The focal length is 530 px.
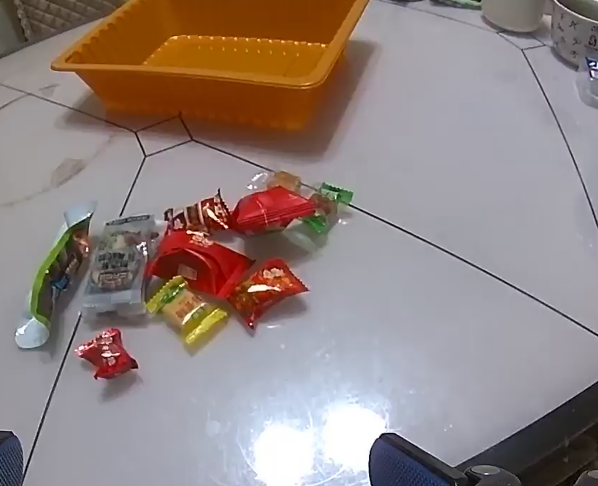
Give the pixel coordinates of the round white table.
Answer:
(446, 315)

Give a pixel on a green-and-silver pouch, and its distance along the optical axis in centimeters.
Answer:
(58,276), 33.5 centimeters

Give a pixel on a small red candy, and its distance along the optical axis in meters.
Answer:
(107, 354), 0.296 meters

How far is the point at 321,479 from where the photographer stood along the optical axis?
265 mm

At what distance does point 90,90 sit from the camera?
0.55 meters

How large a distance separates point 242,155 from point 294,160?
4.5cm

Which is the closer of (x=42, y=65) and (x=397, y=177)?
(x=397, y=177)

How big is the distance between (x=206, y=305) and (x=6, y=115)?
1.305 feet

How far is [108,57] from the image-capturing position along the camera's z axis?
52.3 cm

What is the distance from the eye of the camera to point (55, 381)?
12.23 inches

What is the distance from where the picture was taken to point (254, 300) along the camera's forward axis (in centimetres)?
32.6

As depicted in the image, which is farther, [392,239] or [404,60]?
[404,60]

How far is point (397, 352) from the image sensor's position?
0.32 m

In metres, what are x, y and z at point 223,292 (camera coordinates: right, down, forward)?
(-0.047, 0.031, 0.331)

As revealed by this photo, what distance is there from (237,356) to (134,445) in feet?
0.27

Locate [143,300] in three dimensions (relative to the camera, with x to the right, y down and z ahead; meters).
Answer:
(-0.098, 0.036, 0.326)

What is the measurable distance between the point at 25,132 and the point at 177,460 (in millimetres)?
406

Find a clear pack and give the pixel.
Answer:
[119, 269]

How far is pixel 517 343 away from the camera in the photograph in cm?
31.4

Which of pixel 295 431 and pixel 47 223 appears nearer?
pixel 295 431

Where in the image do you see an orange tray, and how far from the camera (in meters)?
(83, 67), 0.450 meters

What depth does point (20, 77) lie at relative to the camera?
1.971 feet
